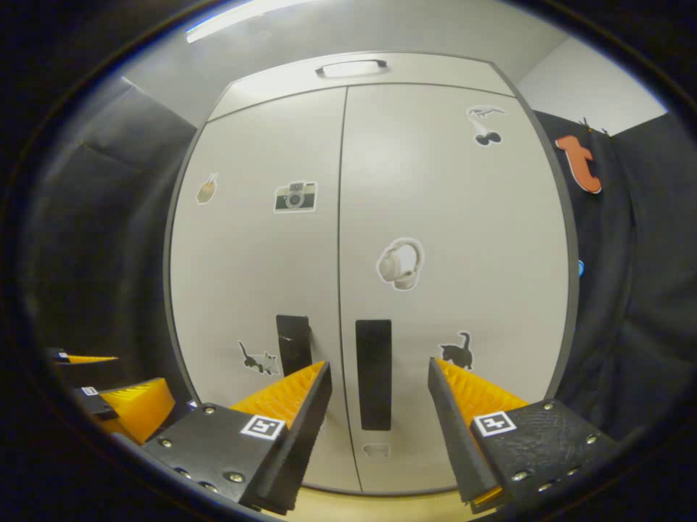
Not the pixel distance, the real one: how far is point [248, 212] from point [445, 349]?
0.262 meters
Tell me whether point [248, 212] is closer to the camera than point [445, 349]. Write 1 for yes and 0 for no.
0
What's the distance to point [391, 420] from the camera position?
0.184 meters
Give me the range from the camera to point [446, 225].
0.201 meters
